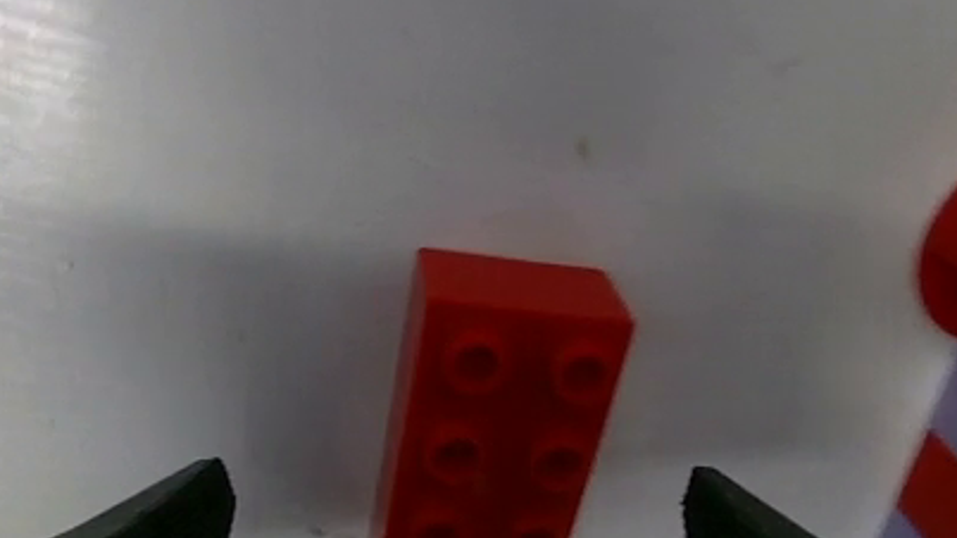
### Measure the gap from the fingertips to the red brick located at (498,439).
1.3 cm

